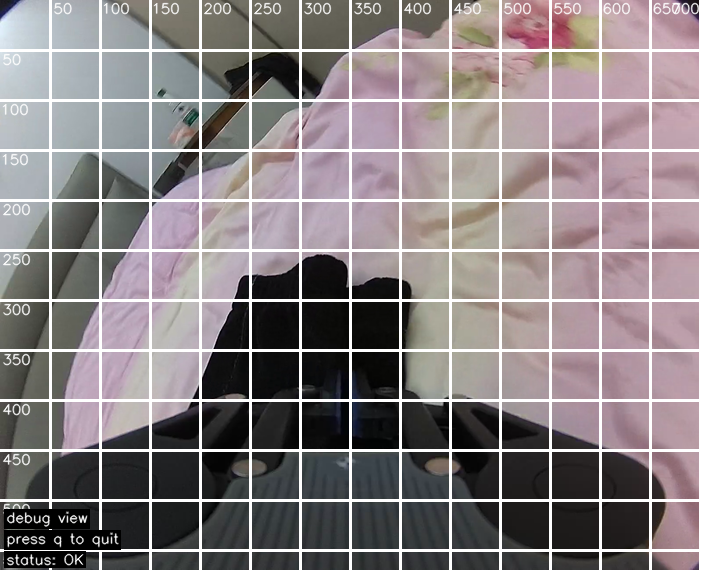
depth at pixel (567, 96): 6 inches
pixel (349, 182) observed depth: 11 inches
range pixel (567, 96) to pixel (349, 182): 8 inches
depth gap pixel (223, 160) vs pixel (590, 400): 39 inches
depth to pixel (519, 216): 7 inches
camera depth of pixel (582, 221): 5 inches
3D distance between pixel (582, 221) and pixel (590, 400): 4 inches
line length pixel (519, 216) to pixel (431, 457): 6 inches
